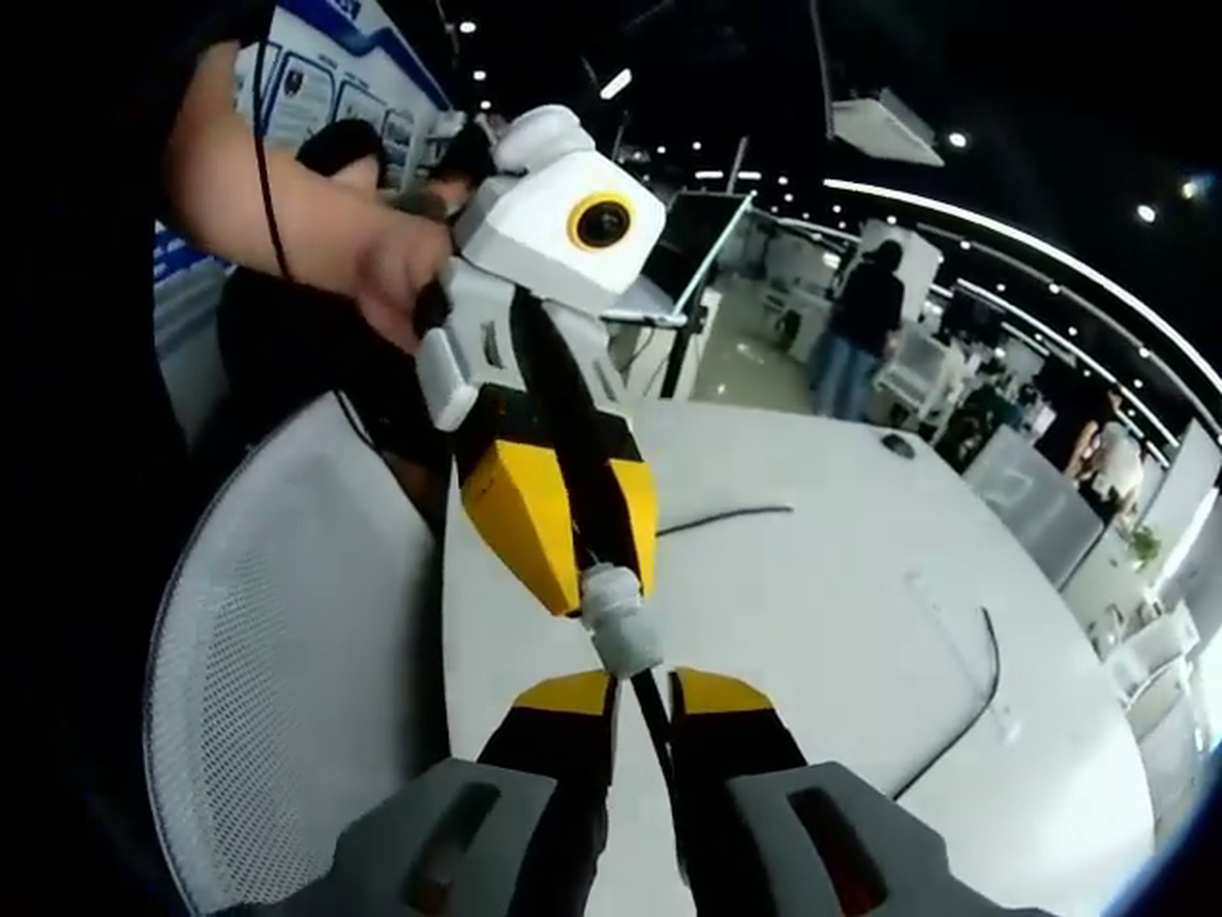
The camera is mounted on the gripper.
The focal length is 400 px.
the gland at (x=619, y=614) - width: 1.7 centimetres.
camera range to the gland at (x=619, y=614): 10.8 centimetres.
